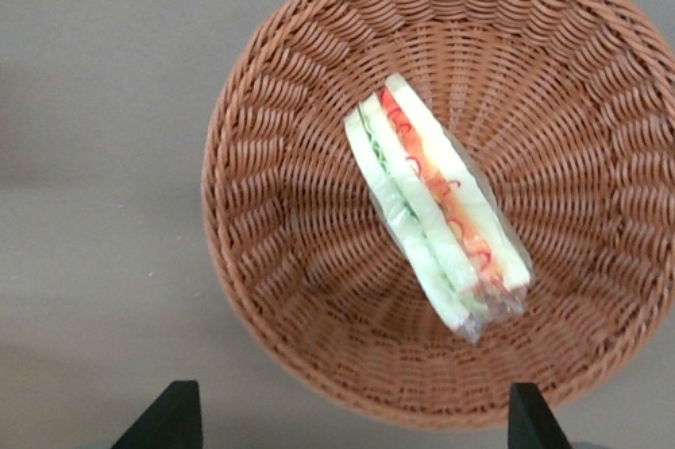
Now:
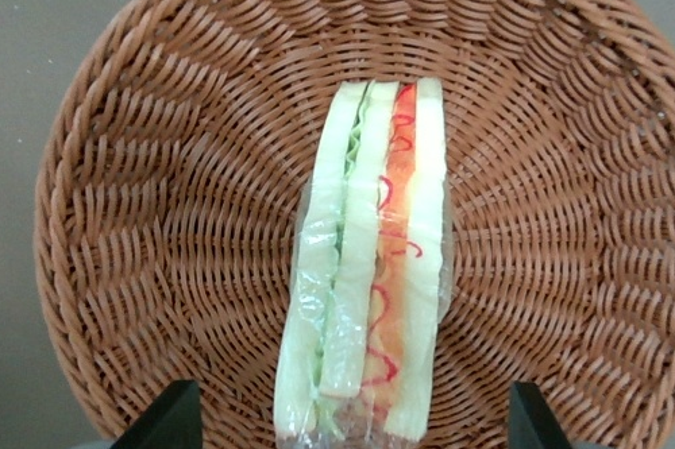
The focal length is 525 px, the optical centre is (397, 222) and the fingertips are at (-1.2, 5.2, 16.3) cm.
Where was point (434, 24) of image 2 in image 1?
[424, 19]
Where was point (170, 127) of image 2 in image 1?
[269, 158]
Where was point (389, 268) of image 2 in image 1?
[448, 205]
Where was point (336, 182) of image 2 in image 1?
[385, 180]
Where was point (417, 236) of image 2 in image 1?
[451, 175]
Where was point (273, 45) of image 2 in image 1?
[316, 81]
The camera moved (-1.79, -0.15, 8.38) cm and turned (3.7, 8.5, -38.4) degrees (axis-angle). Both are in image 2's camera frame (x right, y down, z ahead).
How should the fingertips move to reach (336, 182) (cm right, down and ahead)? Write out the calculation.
In image 1: (385, 180)
Lens distortion: small
Corrected for the turn = (385, 180) rotated by (-3.7, -8.5, 38.4) degrees = (330, 188)
Parallax in x = 330 - 336 = -6 px, too small to triangulate
Estimated depth ≈ 18.4 cm
Right of the camera = (x - centre x) × depth / focal length = (336 - 397) × 18.4 / 525 = -2.1 cm
Down from the camera = (y - centre y) × depth / focal length = (182 - 222) × 18.4 / 525 = -1.4 cm
Offset = (right, down, depth) - fingertips = (-2.1, -1.4, 18.4) - (-1.2, 5.2, 16.3) = (-0.9, -6.6, 2.1) cm
Would the fingertips close on that exact spot? no
